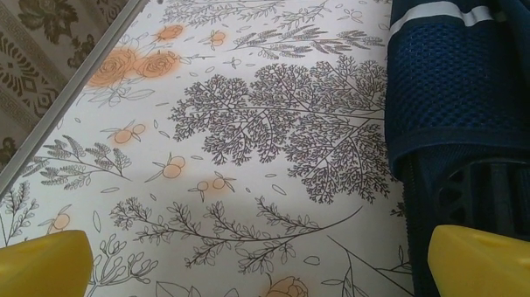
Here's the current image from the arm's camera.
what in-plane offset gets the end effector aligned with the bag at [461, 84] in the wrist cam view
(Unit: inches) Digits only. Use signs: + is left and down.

(-3.3, -1.0)

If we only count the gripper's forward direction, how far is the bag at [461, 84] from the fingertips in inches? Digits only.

2.4

